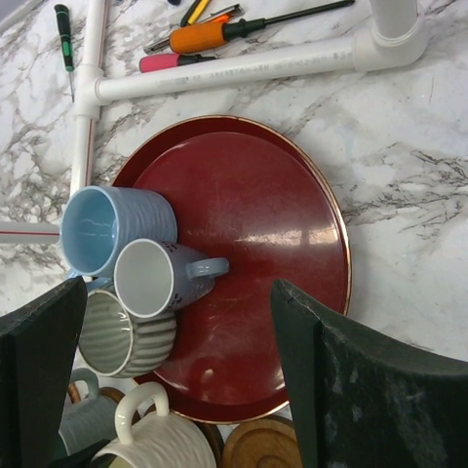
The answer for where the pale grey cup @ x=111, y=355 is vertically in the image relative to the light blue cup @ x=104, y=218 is down.
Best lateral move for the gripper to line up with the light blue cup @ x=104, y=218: left.
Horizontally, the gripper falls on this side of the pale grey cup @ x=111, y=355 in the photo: right
